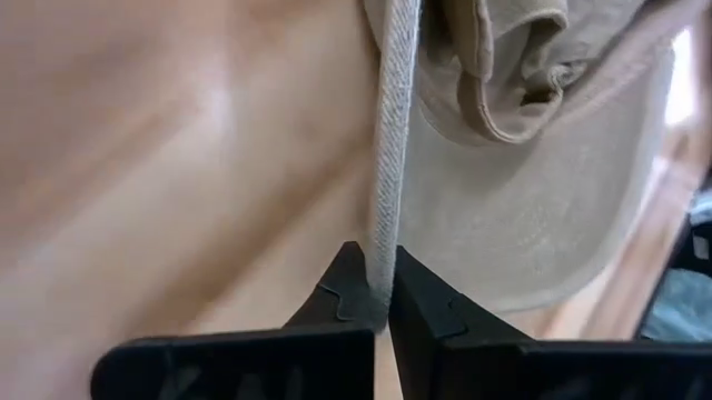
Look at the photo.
Input: Estimate depth: the spot at [401, 72].
Output: 8.4cm
Input: Checking: how far is the hat at [523, 190] from my camera right now?
Output: 18.5cm
Input: In three-dimensional space, how far apart are the hat at [523, 190] and the spot at [455, 171]?
Output: 5.3cm
Input: how far away is the spot at [58, 222] from the camera in this shot
Output: 8.2cm
